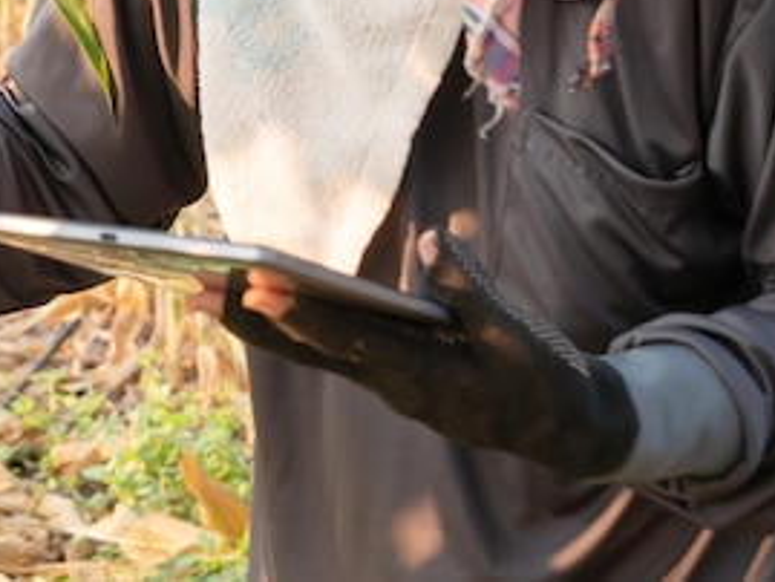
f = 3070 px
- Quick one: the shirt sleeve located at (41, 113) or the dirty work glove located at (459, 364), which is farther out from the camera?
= shirt sleeve
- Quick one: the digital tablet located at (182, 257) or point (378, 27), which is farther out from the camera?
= point (378, 27)
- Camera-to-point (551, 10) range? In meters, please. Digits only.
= 1.53
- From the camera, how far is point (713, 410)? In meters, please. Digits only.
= 1.40
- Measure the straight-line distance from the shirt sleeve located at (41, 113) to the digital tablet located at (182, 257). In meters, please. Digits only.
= 0.49
